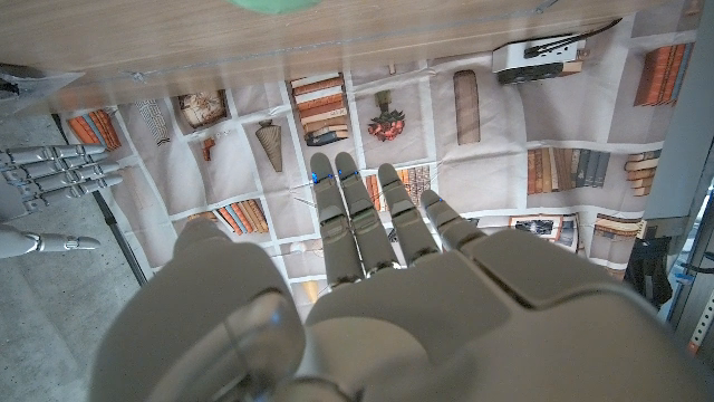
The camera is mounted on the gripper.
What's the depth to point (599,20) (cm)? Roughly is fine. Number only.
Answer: 43
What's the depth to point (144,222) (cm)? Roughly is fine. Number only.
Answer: 86
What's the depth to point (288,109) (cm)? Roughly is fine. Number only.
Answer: 67
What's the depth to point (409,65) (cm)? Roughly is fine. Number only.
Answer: 60
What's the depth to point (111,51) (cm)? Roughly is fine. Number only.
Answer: 29
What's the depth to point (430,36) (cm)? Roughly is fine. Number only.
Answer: 40
